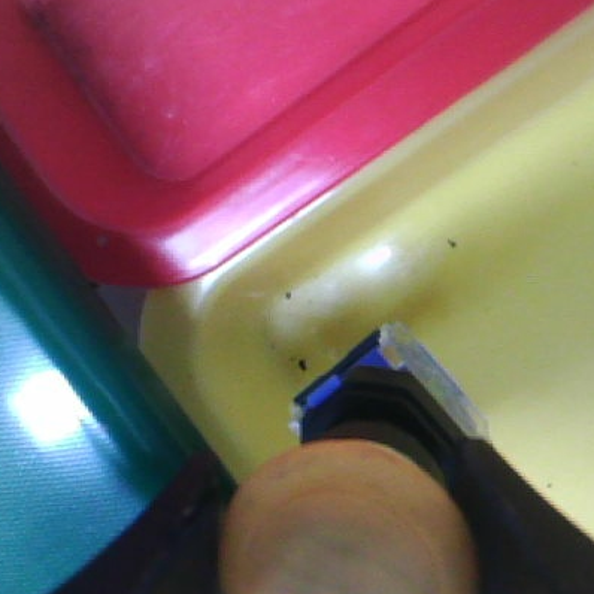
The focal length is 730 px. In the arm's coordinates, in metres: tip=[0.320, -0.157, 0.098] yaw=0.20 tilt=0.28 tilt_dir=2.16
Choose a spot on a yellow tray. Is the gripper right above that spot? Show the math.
Yellow tray: at (593, 235)
Where the gripper would land: (350, 505)
Offset right in the image ≈ 0.054 m
Offset up in the image ≈ 0.040 m
Image right, in the arm's axes = (cos(yaw), sin(yaw)) = (cos(0.20), sin(0.20)) = (0.980, 0.199)
Image up, in the arm's axes = (-sin(yaw), cos(yaw)) = (-0.199, 0.980)
Move = offset right × image right + offset up × image up = 0.054 × (0.980, 0.199) + 0.040 × (-0.199, 0.980) = (0.045, 0.050) m
Target = tip + move = (0.320, -0.157) + (0.045, 0.050) = (0.365, -0.107) m
Length of the move = √(0.045² + 0.050²) = 0.067 m
Lined up (within 0.02 m)? 0.067 ≥ 0.02, so no
